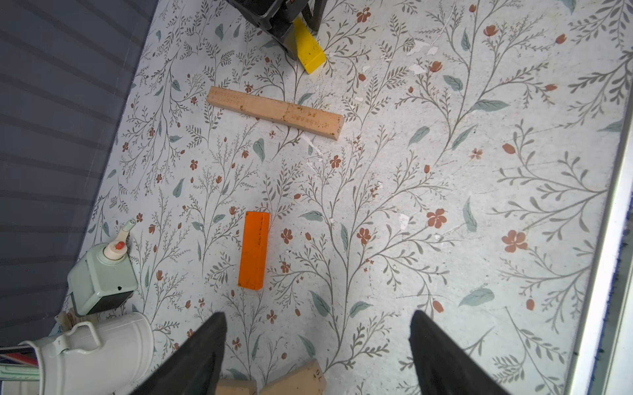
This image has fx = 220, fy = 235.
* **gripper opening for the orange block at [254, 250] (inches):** 1.2
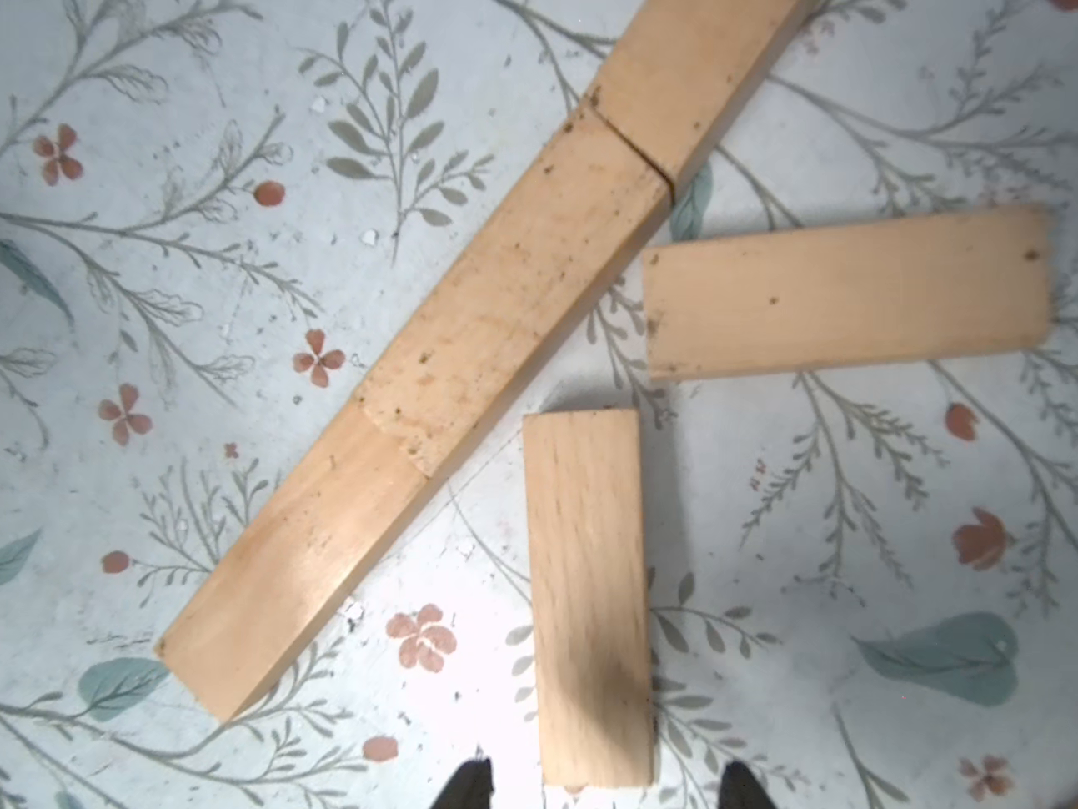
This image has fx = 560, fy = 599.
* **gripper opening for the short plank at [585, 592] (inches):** 1.0
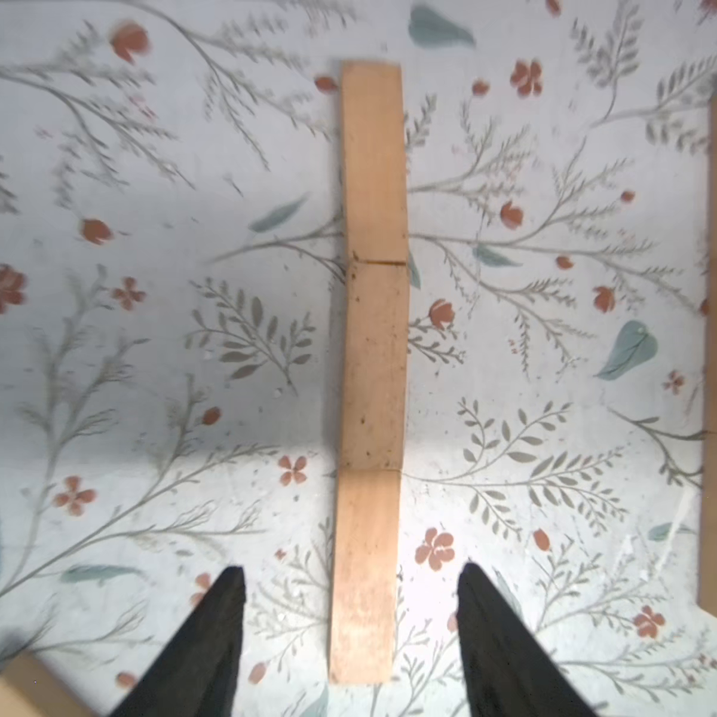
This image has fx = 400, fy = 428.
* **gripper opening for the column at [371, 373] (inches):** 1.0
